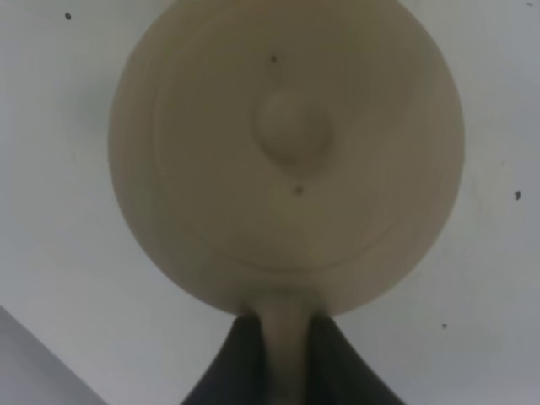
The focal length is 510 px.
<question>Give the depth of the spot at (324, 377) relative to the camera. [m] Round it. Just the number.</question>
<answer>0.09</answer>
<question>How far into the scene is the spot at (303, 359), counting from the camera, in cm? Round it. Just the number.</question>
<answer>11</answer>
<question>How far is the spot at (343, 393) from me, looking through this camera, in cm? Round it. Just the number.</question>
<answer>9</answer>
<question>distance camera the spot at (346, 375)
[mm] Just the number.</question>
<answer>91</answer>
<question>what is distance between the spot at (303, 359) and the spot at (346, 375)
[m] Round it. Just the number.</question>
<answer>0.02</answer>
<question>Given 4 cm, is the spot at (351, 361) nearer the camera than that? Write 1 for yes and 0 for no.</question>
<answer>0</answer>
